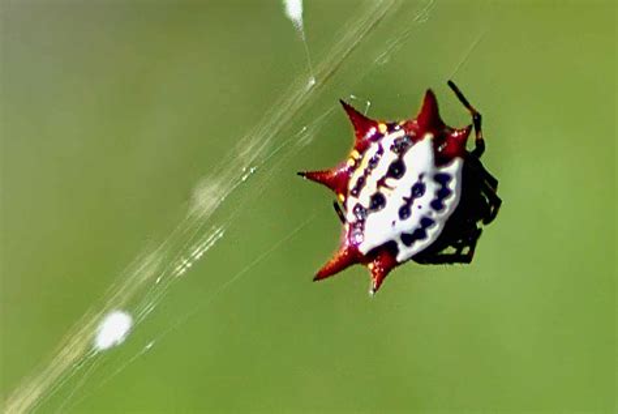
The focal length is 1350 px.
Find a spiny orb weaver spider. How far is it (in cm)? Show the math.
Position in the image: (411, 191)
Opposite edges: (314, 280), (479, 126)
Span in the image = sqrt((479 - 314)^2 + (280 - 126)^2) = 226 px
Physical span ≈ 1.3 cm
Depth = focal length * physical span / span in the image = 1350 * 1.3 / 226 = 7.8 cm
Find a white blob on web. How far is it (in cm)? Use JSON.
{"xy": [112, 331], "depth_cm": 8.8}
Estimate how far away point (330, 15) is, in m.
0.092
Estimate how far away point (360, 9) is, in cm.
9.1
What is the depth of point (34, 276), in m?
0.095
